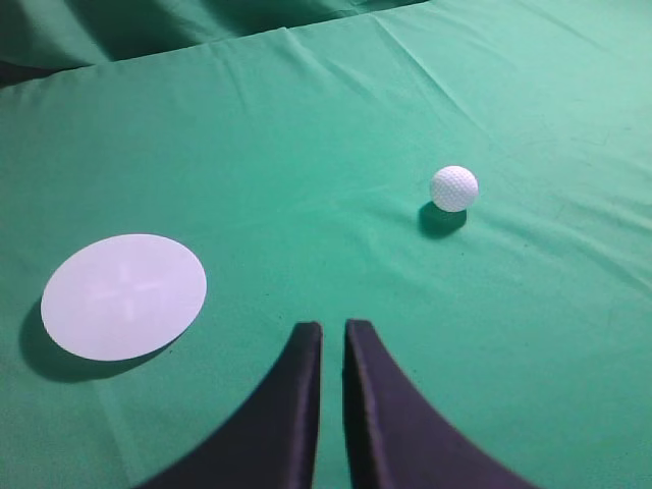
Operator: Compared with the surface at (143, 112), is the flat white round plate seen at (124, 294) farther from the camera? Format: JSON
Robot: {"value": false}
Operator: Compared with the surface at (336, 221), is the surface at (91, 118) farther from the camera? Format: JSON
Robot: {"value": true}
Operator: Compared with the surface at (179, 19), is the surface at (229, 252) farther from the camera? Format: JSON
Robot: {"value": false}
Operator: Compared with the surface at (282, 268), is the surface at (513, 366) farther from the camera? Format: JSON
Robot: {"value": false}
